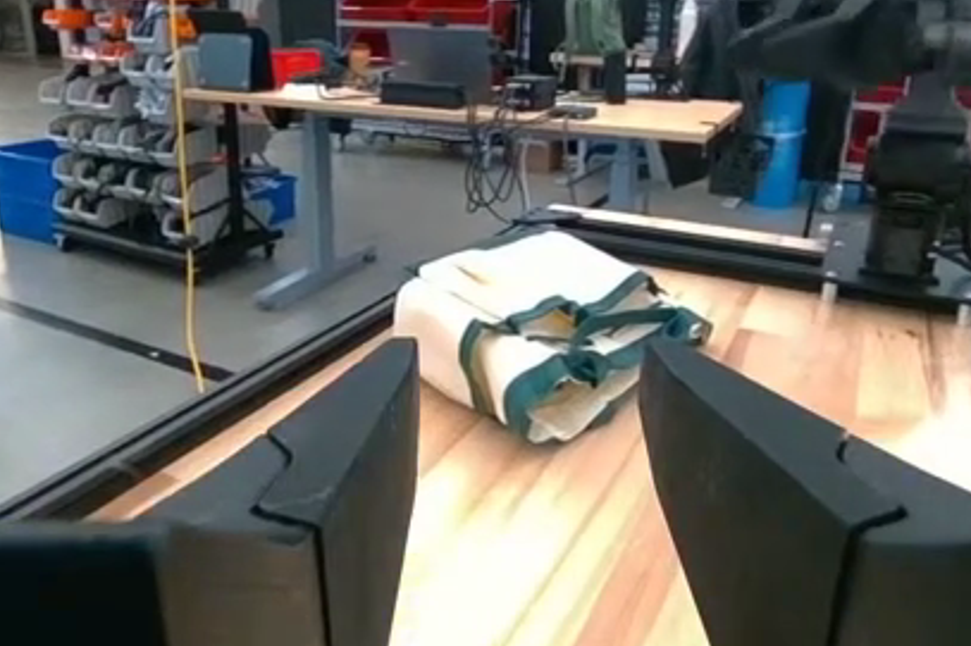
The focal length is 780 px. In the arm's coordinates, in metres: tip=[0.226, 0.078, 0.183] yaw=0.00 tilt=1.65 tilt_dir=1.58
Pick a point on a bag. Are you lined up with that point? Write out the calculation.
Bag: pixel (530, 313)
Where the gripper would land if it went straight down: below the picture
Error right in the picture ≈ 0.034 m
Error up in the picture ≈ 0.345 m
Picture right, in the arm's axes = (cos(yaw), sin(yaw)) = (cos(0.00), sin(0.00)) = (1.000, 0.000)
Picture up, in the arm's axes = (-sin(yaw), cos(yaw)) = (0.000, 1.000)
Move = error right × picture right + error up × picture up = 0.034 × (1.000, 0.000) + 0.345 × (0.000, 1.000) = (0.034, 0.345) m
Target = tip + move = (0.226, 0.078) + (0.034, 0.345) = (0.260, 0.423) m
Distance to move = √(0.034² + 0.345²) = 0.347 m
Lined up (within 0.02 m)? 0.347 ≥ 0.02, so no
